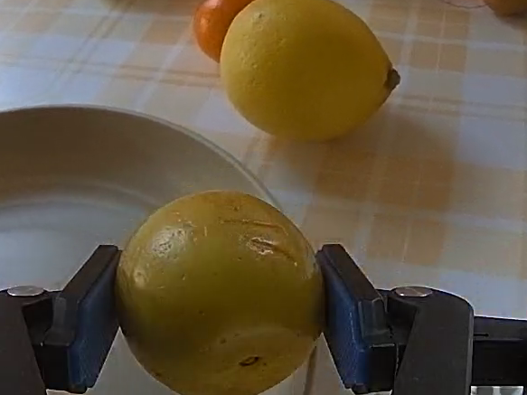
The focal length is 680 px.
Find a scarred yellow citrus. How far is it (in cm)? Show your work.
Pixel: (219, 294)
Endpoints: (121, 316), (321, 276)
Apparent size = √((321 − 121)² + (316 − 276)²) = 204 px
Real size ≈ 3.8 cm
Distance from the camera = focal length × real size / apparent size = 680 × 3.8 / 204 = 12.7 cm
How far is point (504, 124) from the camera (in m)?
0.25
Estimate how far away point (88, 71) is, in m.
0.32
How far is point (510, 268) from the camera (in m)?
0.20
